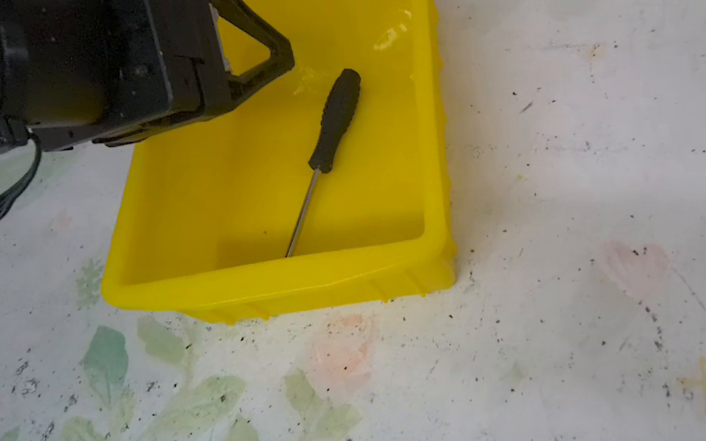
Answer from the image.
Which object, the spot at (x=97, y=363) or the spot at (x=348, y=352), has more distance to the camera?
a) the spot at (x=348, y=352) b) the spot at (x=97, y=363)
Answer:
b)
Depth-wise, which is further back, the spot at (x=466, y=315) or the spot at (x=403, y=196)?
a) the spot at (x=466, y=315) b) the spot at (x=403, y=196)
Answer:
b)
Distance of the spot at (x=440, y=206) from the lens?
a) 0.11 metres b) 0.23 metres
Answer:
b)
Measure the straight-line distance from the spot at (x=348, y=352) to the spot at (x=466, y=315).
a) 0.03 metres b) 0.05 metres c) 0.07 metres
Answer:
c)
